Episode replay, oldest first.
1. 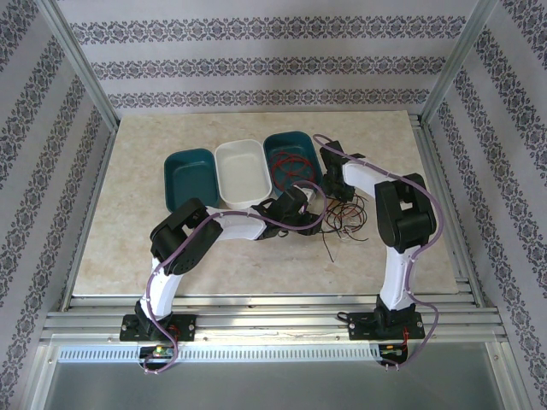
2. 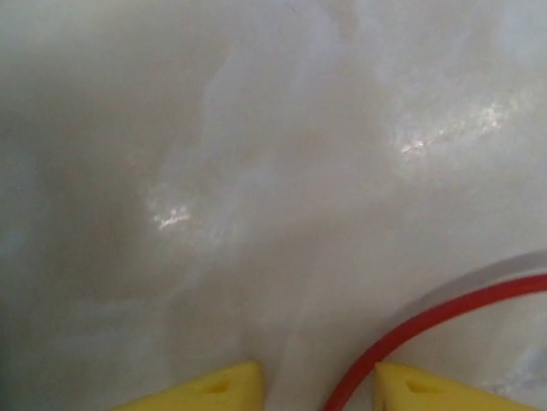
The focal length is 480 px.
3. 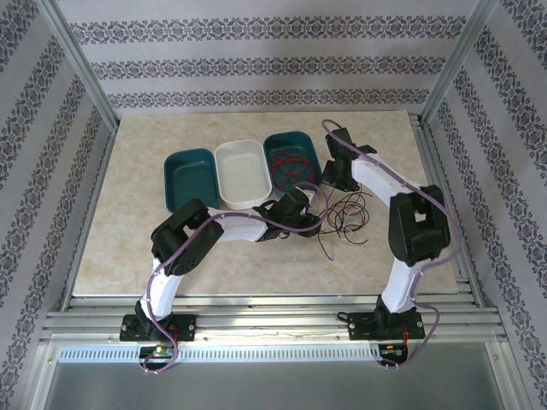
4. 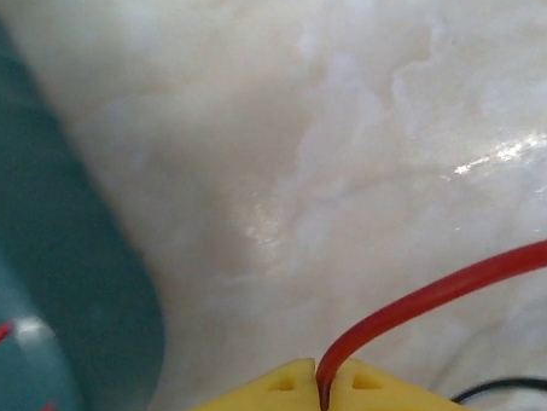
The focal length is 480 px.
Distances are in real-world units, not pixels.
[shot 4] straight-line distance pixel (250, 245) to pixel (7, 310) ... 7 cm
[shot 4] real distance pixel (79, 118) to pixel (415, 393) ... 12 cm
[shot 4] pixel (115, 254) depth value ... 13 cm
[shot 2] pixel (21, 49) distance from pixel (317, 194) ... 6 cm
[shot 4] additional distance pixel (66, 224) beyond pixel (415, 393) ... 4 cm
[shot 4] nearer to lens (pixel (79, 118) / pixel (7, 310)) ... Pixel (7, 310)
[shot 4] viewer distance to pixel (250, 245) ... 14 cm
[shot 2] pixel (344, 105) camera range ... 8 cm
